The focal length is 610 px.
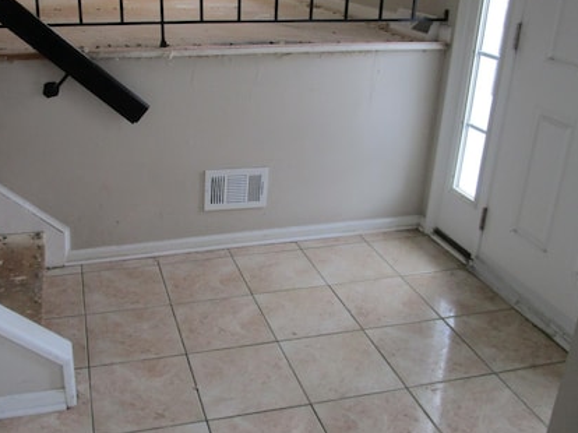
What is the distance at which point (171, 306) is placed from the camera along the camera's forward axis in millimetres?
2334

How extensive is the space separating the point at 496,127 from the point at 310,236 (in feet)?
3.12

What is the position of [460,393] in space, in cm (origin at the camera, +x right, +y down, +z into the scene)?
(54, 56, 203)

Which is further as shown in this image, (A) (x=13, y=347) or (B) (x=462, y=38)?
(B) (x=462, y=38)

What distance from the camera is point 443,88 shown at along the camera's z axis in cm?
281

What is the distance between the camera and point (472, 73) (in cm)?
265

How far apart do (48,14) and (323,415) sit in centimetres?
226

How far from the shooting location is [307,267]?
2.69 m

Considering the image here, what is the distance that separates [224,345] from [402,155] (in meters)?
1.33

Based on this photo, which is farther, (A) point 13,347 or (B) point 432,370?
(B) point 432,370

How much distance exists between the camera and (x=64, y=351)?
1766 mm

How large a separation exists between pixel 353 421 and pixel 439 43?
1675 mm

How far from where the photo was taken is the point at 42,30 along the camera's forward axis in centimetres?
202

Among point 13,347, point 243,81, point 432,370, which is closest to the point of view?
point 13,347

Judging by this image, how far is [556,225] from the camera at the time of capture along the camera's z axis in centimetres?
229

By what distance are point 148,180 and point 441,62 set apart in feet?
4.64

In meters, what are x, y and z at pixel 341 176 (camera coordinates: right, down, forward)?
(0.24, -0.19, 2.87)

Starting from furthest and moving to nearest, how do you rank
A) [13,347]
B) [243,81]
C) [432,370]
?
[243,81] → [432,370] → [13,347]

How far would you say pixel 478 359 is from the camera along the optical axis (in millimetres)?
2201

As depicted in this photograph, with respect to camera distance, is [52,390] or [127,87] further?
[127,87]

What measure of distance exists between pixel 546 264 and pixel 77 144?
1.85 metres

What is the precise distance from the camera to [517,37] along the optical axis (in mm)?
2364

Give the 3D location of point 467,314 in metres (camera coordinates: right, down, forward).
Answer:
(0.68, 0.38, 2.45)
